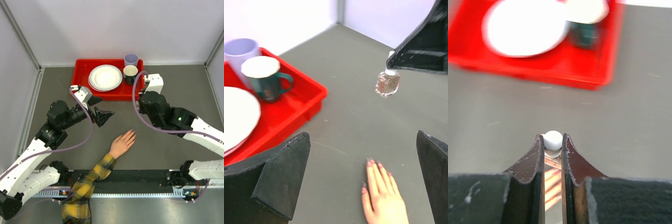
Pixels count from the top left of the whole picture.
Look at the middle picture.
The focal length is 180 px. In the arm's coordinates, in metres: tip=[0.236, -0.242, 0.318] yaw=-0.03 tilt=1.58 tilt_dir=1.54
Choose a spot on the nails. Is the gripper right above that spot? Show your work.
Nails: pixel (371, 161)
Going straight down, the gripper lands at: (348, 215)
Offset right in the image ≈ 0.048 m
Offset up in the image ≈ 0.118 m
Image right, in the arm's axes = (cos(yaw), sin(yaw)) = (cos(-0.03), sin(-0.03)) = (1.000, -0.030)
Image up, in the arm's axes = (-sin(yaw), cos(yaw)) = (0.030, 1.000)
Move = offset right × image right + offset up × image up = 0.048 × (1.000, -0.030) + 0.118 × (0.030, 1.000) = (0.052, 0.117) m
Target = tip + move = (0.236, -0.242) + (0.052, 0.117) = (0.288, -0.125) m
Length of the move = √(0.052² + 0.117²) = 0.128 m
Lined up (within 0.02 m)? 0.128 ≥ 0.02, so no
